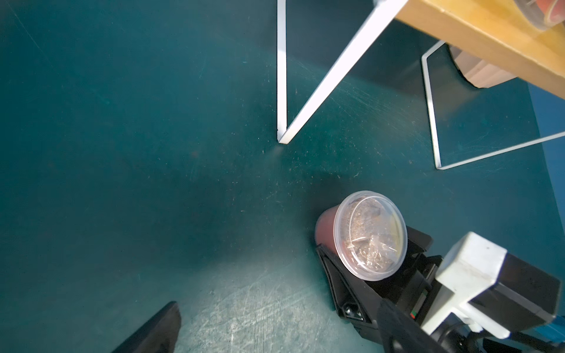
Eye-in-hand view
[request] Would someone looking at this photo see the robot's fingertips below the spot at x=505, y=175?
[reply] Yes.
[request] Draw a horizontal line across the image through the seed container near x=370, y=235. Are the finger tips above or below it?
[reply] In the image, the finger tips are below the seed container near x=370, y=235.
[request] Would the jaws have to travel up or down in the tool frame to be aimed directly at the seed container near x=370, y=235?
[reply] Go down.
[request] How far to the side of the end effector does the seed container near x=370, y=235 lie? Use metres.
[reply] 0.085m right, roughly.
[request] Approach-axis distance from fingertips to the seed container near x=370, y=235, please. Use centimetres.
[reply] The seed container near x=370, y=235 is 8.3cm ahead.
